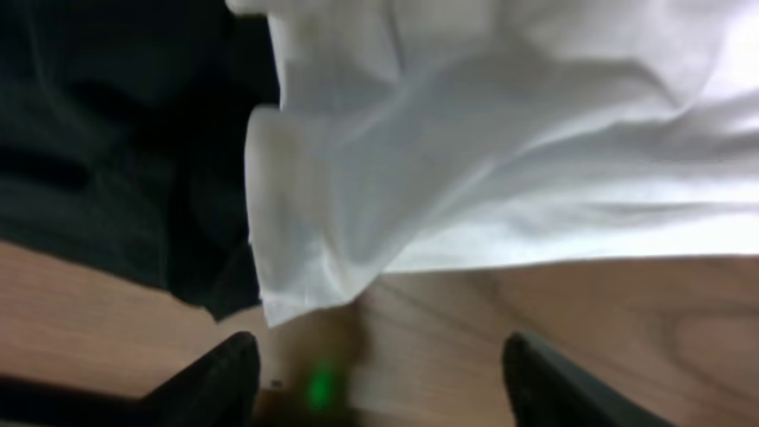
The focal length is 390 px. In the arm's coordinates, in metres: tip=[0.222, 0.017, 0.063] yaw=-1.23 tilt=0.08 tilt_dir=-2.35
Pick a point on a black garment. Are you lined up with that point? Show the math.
Black garment: at (138, 77)
Spot straight below the gripper: (374, 204)
Error right in the image: about -0.071 m
Error up in the image: about 0.054 m
Image right, in the arm's axes = (cos(yaw), sin(yaw)) = (cos(-1.23), sin(-1.23)) = (0.334, -0.942)
Image up, in the arm's axes = (-sin(yaw), cos(yaw)) = (0.942, 0.334)
Move = error right * image right + error up * image up = -0.071 * (0.334, -0.942) + 0.054 * (0.942, 0.334) = (0.027, 0.085) m
Goal = tip + move = (0.222, 0.017) + (0.027, 0.085) = (0.249, 0.102) m
Distance to move = sqrt(0.027^2 + 0.085^2) = 0.089 m
Lined up (within 0.02 m)? 0.089 >= 0.02, so no
